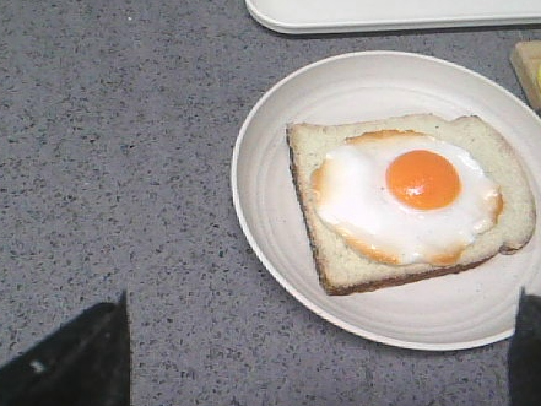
Distance of the point at column 395, row 382 from the lens (metres)? No need to be exact. Just the number. 0.29
Distance of the point at column 438, row 90 from the lens (metres)? No need to be exact. Just the number. 0.38
Distance of the point at column 384, row 123 from the lens (metres)? No need to be exact. Just the number. 0.36
Distance of the point at column 523, row 333 from the lens (metres)? No need to be exact. Just the number. 0.09
Distance of the point at column 410, row 299 from the lens (metres)? No need to be exact. Just the number. 0.31
Distance of the point at column 470, row 395 from the lens (metres)? No need to be exact. Just the number. 0.29
The point at column 36, row 391 — depth (metres)? No need to be exact. Just the number. 0.08
